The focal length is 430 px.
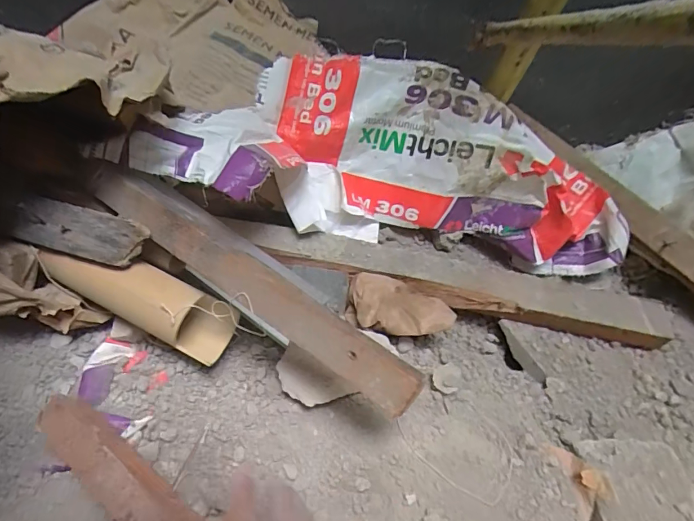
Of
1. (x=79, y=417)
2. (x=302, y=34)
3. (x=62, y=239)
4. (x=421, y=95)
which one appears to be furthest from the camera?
(x=302, y=34)

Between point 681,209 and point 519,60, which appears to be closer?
point 519,60

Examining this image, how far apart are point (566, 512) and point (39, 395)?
579 mm

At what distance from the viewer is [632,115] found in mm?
898

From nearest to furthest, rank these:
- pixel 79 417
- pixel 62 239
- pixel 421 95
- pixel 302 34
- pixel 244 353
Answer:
pixel 79 417 → pixel 62 239 → pixel 244 353 → pixel 421 95 → pixel 302 34

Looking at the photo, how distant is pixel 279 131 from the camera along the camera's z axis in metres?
0.627

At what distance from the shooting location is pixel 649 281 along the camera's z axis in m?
0.705

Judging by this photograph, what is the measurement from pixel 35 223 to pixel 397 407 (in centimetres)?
41.8

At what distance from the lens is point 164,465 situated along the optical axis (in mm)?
440

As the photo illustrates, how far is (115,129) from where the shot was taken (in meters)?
0.487

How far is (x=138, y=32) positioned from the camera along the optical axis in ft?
2.133

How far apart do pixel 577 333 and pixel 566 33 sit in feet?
1.330

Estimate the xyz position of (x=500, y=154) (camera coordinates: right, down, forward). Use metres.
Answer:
(0.211, -0.148, 0.633)

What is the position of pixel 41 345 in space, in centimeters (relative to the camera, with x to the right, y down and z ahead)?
(-37.9, 10.5, 50.3)

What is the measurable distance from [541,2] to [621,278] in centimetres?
41.0

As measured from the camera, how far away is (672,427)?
560mm

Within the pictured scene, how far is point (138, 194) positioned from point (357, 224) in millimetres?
323

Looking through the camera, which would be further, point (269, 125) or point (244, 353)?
point (269, 125)

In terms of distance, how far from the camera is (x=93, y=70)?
1.449 feet

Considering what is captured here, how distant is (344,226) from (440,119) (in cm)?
21.1

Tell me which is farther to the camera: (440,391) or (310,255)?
(310,255)

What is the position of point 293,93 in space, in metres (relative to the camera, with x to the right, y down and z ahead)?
(-0.079, -0.243, 0.630)

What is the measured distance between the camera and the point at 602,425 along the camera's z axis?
553mm
